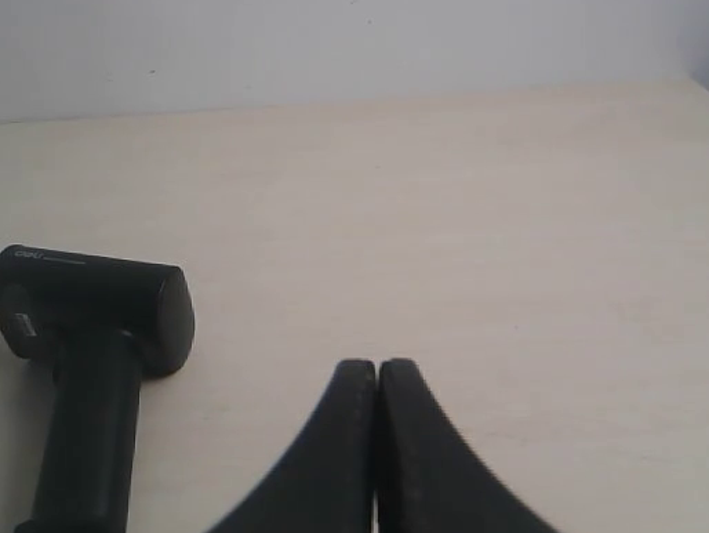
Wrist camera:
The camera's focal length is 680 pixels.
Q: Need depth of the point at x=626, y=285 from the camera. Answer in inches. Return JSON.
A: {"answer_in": 17}
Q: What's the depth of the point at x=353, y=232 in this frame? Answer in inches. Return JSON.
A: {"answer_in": 19}
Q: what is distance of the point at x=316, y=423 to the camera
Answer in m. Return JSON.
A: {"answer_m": 0.09}
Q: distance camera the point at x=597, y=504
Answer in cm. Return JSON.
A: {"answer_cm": 32}
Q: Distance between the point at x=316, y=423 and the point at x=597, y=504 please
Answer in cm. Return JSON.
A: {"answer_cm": 26}
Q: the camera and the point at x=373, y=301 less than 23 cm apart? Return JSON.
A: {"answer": false}
